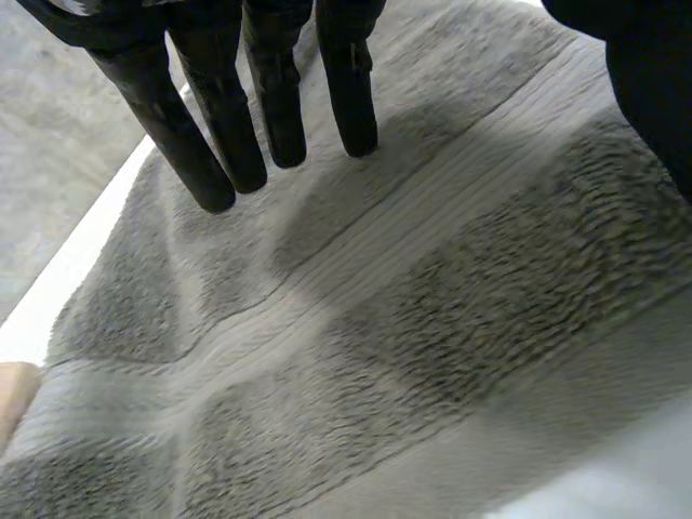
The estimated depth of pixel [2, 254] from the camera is 563 mm.
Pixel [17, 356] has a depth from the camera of 437 mm.
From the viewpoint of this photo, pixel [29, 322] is 480 mm away.
